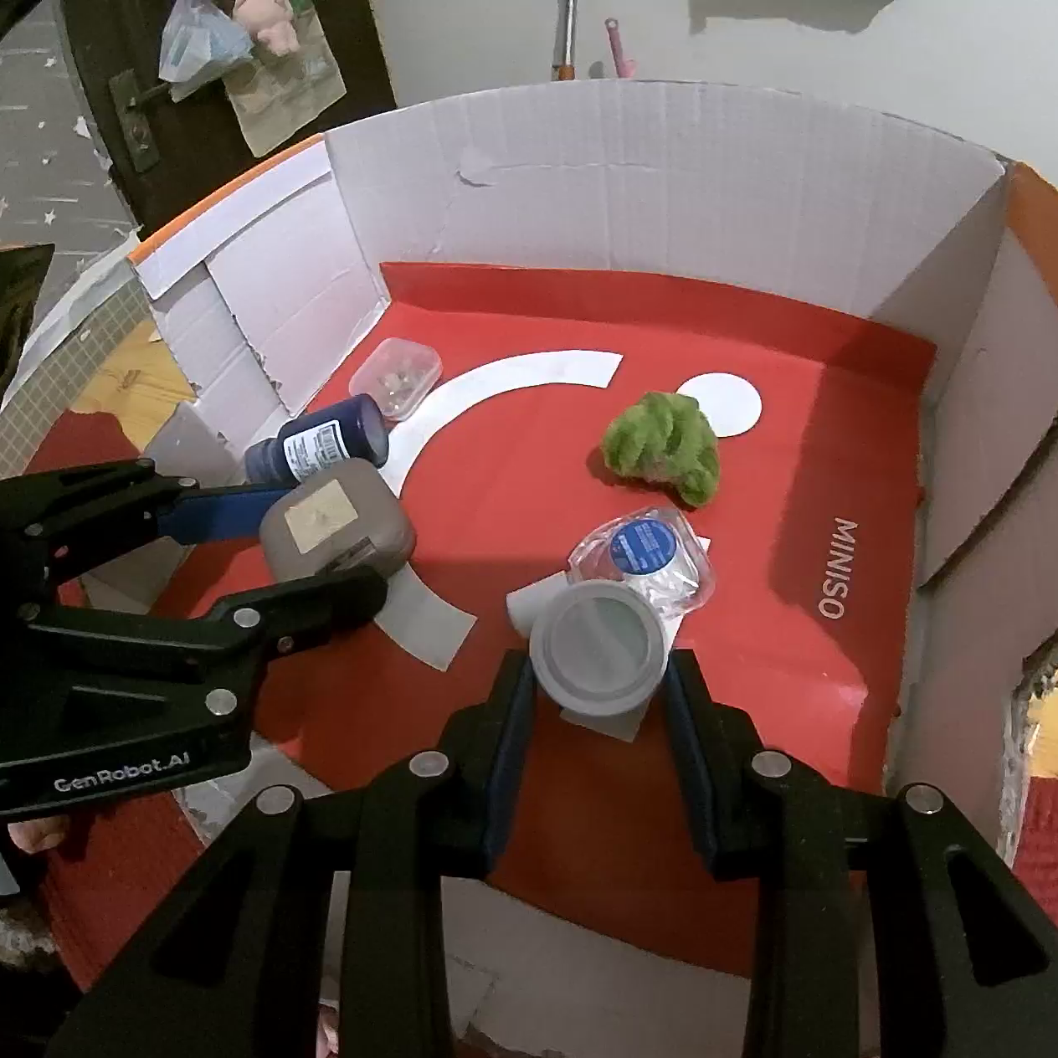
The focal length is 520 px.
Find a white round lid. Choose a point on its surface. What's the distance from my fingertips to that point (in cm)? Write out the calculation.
Where the fingertips would meet: pixel (599, 676), depth ≈ 12.9 cm
White round lid: pixel (597, 644), depth ≈ 12.0 cm
Forward = object depth - fingertip depth = 12.0 - 12.9 = -0.9 cm
Right of the fingertips ≈ -0.1 cm
Down from the fingertips ≈ -1.1 cm
Straight-line distance = √(forward² + right² + down²) = √((-0.9)² + (-0.1)² + (-1.1)²) = 1.4 cm
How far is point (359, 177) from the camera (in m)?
0.179
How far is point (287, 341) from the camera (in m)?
0.196
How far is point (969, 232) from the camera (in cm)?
11.0
